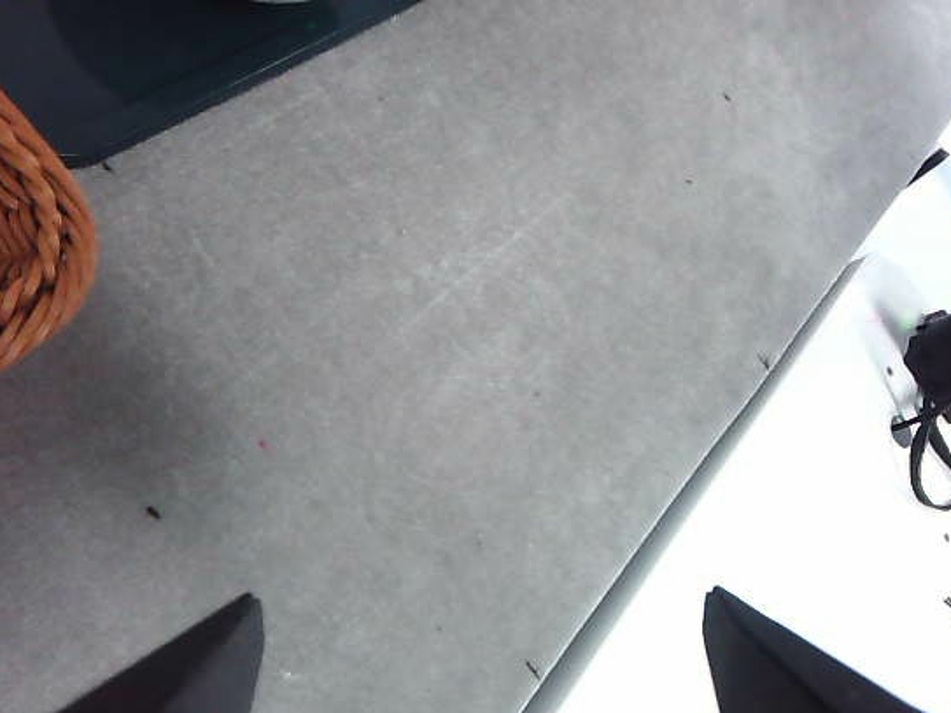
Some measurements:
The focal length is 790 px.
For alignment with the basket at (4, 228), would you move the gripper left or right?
left
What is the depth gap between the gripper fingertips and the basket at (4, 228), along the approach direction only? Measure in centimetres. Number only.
11.5
